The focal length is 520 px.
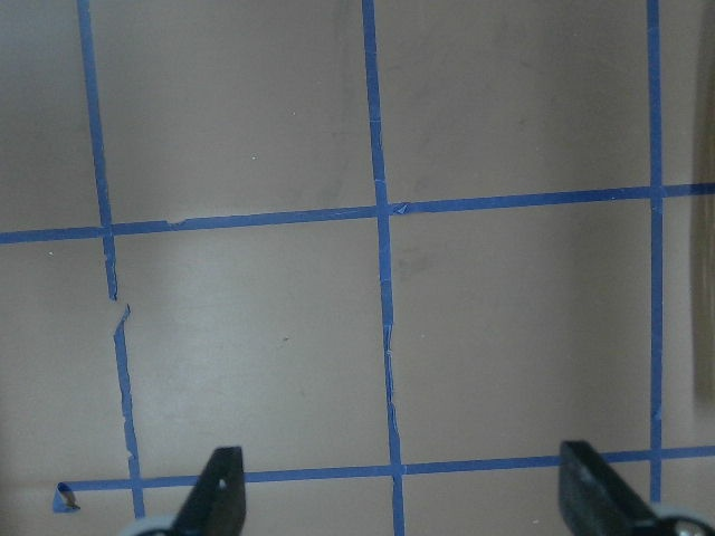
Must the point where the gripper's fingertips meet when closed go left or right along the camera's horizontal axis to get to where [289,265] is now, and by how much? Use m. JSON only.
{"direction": "left", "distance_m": 0.073}

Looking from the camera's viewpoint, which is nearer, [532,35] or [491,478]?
[532,35]

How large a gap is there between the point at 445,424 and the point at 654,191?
0.27 meters

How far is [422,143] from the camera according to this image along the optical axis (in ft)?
1.46

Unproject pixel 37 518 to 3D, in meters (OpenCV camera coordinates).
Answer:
(-0.308, 0.240, 0.493)

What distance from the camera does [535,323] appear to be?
46.1 centimetres

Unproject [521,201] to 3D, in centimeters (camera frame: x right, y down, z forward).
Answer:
(13.9, -5.7, 44.8)

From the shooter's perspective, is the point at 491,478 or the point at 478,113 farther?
the point at 491,478

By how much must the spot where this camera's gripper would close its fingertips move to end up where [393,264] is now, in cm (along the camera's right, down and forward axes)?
(1.8, -6.1, 29.7)

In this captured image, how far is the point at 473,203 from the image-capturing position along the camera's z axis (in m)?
0.45

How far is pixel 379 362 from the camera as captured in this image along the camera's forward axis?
468mm

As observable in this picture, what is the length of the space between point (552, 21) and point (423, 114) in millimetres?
129

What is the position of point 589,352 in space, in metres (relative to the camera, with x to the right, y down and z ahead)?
(0.204, 0.075, 0.463)

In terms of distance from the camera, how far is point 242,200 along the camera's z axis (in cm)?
45.3

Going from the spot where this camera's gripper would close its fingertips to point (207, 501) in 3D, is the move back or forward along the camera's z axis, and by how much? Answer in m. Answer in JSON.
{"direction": "back", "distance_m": 0.044}

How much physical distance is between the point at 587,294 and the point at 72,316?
0.46 m

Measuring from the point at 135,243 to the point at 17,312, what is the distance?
0.421 ft

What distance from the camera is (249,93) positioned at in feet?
1.45

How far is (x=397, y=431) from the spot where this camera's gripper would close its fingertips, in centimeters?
32.9

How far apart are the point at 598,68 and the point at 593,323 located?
0.22 metres

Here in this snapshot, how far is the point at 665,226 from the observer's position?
1.470 feet

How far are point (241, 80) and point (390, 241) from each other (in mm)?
186

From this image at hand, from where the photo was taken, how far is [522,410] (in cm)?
47.1

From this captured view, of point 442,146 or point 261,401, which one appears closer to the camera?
point 442,146

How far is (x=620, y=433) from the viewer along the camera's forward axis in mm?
471
